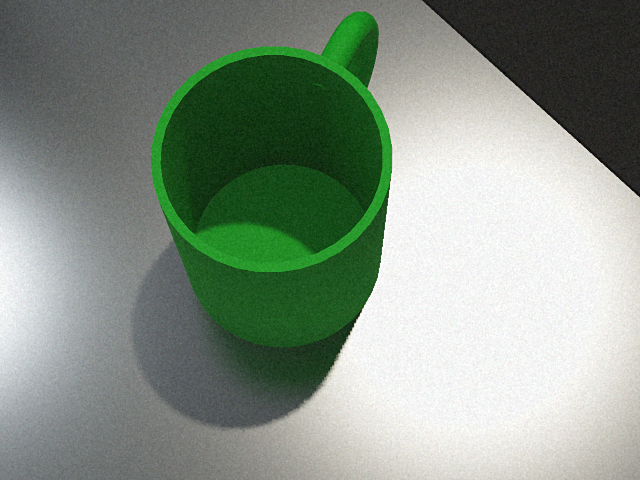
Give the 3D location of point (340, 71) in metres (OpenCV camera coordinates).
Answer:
(0.006, -0.052, 0.405)

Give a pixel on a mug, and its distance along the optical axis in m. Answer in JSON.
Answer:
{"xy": [279, 185], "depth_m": 0.496}

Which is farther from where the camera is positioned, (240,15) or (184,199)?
(240,15)

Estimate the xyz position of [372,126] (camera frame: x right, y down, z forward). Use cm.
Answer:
(1.7, -3.6, 40.9)

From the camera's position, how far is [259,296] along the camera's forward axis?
0.413 meters

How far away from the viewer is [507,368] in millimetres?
478

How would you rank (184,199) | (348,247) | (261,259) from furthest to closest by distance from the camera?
(261,259), (184,199), (348,247)

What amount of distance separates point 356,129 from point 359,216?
0.067m

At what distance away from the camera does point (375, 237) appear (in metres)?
0.416

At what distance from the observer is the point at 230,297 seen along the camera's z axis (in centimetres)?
42.5

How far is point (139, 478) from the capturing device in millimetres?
467

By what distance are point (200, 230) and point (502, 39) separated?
2.513 feet

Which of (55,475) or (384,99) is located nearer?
(55,475)

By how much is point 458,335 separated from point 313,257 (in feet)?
0.371

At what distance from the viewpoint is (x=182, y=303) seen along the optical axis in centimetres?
48.7

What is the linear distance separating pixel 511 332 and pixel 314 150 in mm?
99

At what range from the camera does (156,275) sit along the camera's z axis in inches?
19.29

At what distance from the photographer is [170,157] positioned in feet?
1.363
